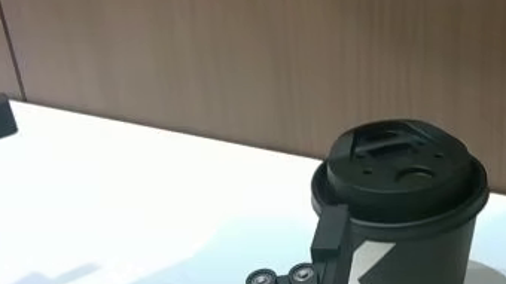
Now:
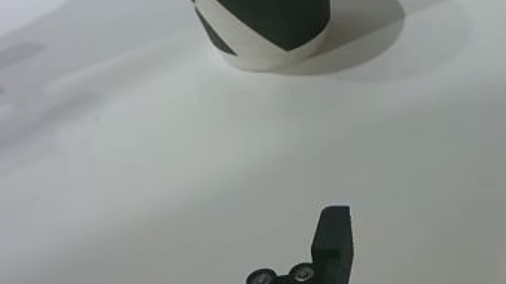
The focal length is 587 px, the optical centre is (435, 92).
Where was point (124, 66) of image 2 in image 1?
out of view
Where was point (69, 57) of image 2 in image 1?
out of view
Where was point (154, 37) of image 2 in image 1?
out of view
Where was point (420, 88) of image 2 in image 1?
out of view
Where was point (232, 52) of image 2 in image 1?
out of view
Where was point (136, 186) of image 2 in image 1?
out of view
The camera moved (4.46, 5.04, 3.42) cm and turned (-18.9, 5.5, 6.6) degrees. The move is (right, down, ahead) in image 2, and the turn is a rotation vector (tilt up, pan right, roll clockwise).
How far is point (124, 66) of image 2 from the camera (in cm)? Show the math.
Same point in image 1: out of view, so can't triangulate
Depth ≈ 32.0 cm
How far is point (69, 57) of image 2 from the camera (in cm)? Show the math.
Same point in image 1: out of view, so can't triangulate
Depth ≈ 32.9 cm
